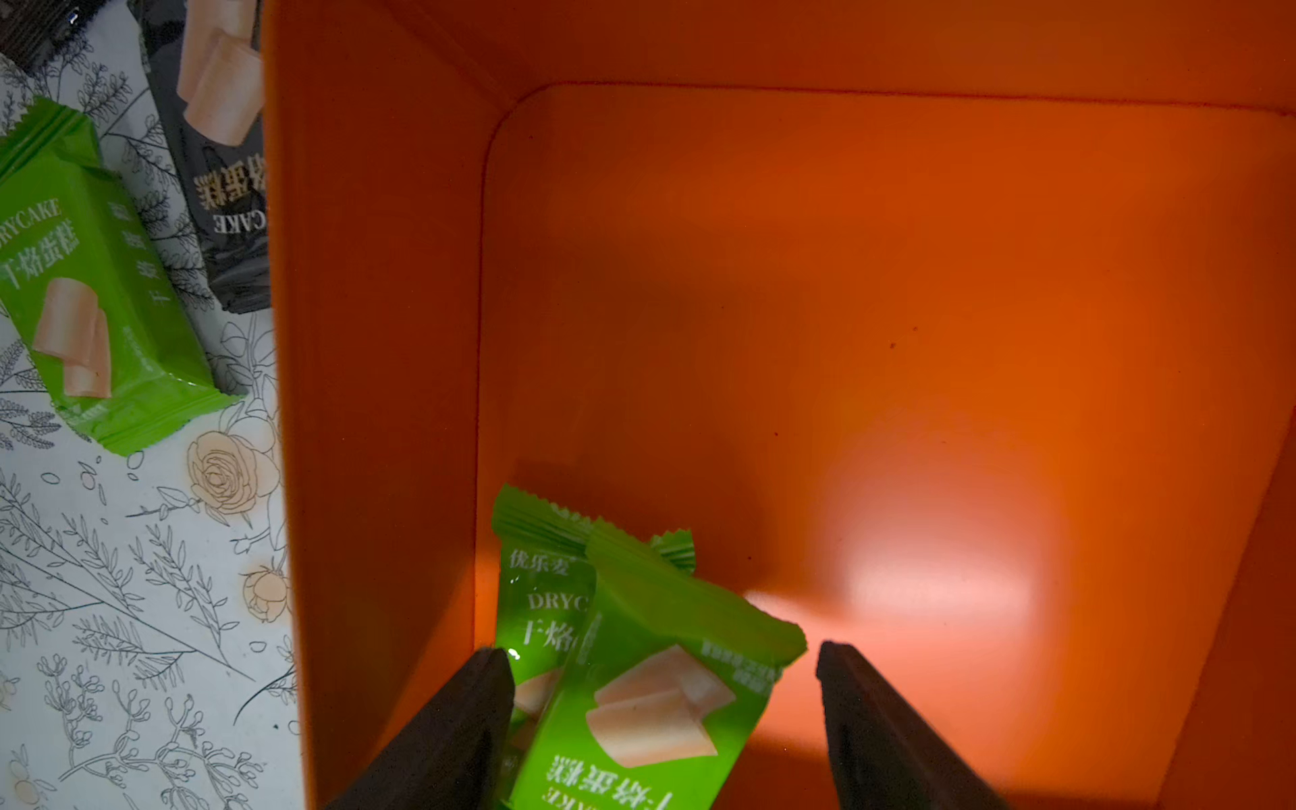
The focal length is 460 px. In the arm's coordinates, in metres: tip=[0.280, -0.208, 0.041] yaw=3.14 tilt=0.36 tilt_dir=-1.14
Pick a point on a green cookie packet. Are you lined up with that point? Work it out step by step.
Green cookie packet: pixel (677, 662)
Spot straight below the gripper: (657, 666)
Error right in the picture ~ 0.005 m
Error up in the picture ~ 0.004 m
Picture right, in the arm's axes = (cos(yaw), sin(yaw)) = (cos(3.14), sin(3.14)) = (-1.000, 0.002)
Picture up, in the arm's axes = (-sin(yaw), cos(yaw)) = (-0.002, -1.000)
Move = error right * picture right + error up * picture up = 0.005 * (-1.000, 0.002) + 0.004 * (-0.002, -1.000) = (-0.005, -0.004) m
Target = tip + move = (0.280, -0.208) + (-0.005, -0.004) = (0.275, -0.212) m
Length of the move = sqrt((-0.005)**2 + (-0.004)**2) = 0.006 m
Lined up (within 0.02 m)? 0.006 < 0.02, so yes
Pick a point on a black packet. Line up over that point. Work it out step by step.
Black packet: pixel (213, 139)
Spot straight below the gripper: (657, 666)
Error right in the picture ~ -0.112 m
Error up in the picture ~ 0.110 m
Picture right, in the arm's axes = (cos(yaw), sin(yaw)) = (cos(3.14), sin(3.14)) = (-1.000, 0.002)
Picture up, in the arm's axes = (-sin(yaw), cos(yaw)) = (-0.002, -1.000)
Move = error right * picture right + error up * picture up = -0.112 * (-1.000, 0.002) + 0.110 * (-0.002, -1.000) = (0.112, -0.110) m
Target = tip + move = (0.280, -0.208) + (0.112, -0.110) = (0.392, -0.318) m
Length of the move = sqrt(0.112**2 + (-0.110)**2) = 0.157 m
Lined up to begin with (within 0.02 m)? 0.157 >= 0.02, so no
